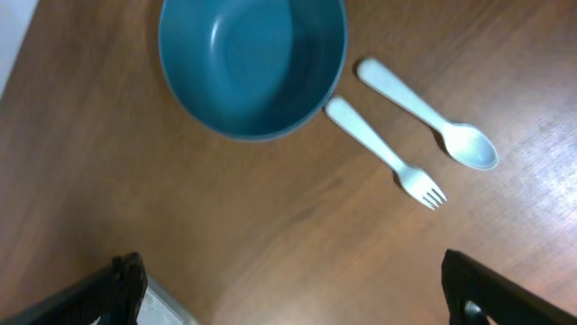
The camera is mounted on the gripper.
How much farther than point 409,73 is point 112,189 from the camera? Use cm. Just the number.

10.9

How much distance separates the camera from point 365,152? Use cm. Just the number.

31.1

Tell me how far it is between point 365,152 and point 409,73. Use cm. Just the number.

8.8

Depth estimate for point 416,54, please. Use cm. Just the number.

28.1

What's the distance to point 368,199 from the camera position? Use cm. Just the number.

32.1

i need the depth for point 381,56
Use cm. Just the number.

28.7

